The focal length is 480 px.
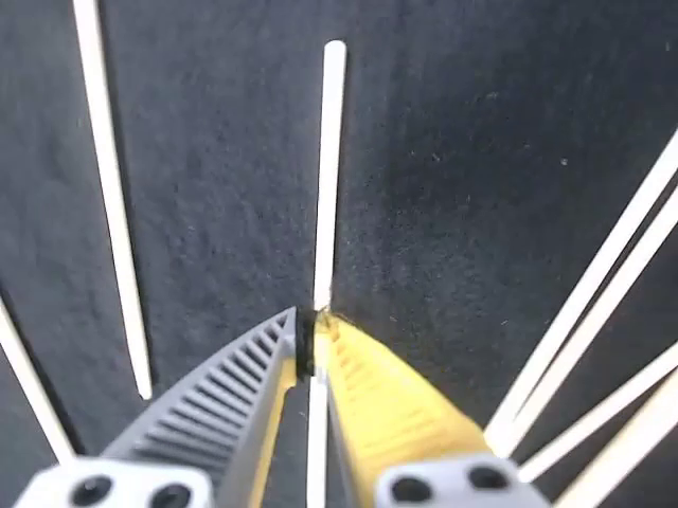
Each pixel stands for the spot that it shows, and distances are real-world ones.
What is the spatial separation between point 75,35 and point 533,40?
0.132 metres

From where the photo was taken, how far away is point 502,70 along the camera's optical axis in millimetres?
140

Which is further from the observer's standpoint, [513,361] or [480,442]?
[513,361]

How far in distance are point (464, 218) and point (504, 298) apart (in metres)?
0.033

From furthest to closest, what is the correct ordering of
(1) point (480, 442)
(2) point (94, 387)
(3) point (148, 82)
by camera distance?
(2) point (94, 387) → (3) point (148, 82) → (1) point (480, 442)

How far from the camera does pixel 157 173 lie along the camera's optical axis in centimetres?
15.4

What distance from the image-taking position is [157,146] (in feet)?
0.497

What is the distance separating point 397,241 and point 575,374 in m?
0.082

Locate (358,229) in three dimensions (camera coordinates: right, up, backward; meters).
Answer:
(0.010, 0.006, -0.158)

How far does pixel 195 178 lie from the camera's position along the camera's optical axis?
6.08 inches

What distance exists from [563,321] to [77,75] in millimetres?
175

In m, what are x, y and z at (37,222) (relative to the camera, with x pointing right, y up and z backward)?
(-0.097, 0.008, -0.162)

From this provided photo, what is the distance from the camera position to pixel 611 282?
160mm

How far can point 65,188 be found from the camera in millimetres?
157

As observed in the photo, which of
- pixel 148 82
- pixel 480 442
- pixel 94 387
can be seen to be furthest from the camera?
pixel 94 387

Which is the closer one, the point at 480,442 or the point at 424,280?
the point at 480,442

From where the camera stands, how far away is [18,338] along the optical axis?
178 mm

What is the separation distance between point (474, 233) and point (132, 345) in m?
0.127

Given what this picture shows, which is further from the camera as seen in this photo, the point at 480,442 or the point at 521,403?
the point at 521,403

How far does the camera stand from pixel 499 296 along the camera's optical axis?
164 millimetres

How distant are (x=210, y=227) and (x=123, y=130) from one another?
4.0cm

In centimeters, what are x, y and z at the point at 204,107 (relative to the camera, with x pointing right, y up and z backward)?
(-3.7, 4.3, -14.7)

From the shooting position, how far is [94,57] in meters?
0.143
